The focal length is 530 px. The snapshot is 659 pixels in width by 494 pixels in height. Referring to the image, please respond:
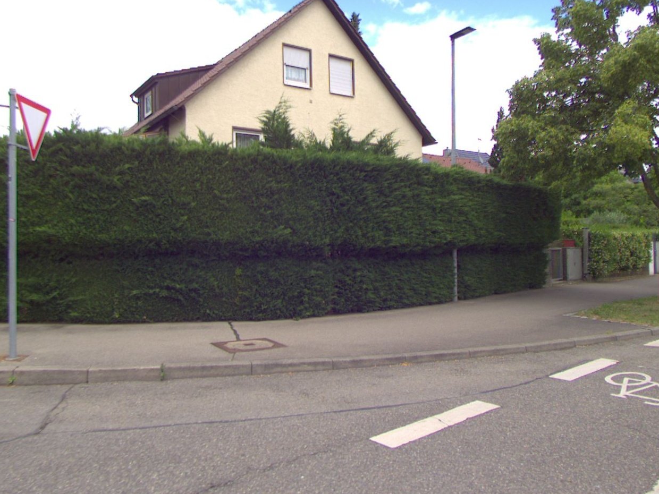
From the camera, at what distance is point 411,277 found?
11.1 metres

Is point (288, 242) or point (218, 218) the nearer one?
point (218, 218)

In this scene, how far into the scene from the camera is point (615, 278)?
1929 centimetres

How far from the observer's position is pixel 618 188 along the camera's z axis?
3180 cm

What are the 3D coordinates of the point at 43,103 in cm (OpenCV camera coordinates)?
(-372, -180, 657)

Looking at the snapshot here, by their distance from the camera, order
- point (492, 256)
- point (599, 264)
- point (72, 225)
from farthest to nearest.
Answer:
point (599, 264) → point (492, 256) → point (72, 225)

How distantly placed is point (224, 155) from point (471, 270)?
6.98 meters

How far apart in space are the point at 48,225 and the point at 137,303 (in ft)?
5.81

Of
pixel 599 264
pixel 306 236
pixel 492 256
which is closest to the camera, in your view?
pixel 306 236

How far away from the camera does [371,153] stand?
9.75 metres

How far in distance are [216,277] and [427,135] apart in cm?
1414

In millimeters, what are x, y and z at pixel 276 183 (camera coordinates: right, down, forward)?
(-896, -1018, 8688)

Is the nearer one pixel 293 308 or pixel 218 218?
pixel 218 218

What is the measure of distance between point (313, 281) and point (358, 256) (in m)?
1.19

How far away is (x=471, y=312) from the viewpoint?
33.9ft

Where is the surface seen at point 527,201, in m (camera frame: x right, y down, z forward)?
(5.28, -1.20, 14.51)

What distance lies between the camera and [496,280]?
14.0 meters

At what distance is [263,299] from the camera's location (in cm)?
899

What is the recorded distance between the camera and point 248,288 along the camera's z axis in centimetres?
890

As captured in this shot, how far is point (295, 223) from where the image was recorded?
8987 millimetres

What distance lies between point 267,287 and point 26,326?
12.5ft

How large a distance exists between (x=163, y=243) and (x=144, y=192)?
82cm

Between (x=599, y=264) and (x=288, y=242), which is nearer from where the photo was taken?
(x=288, y=242)
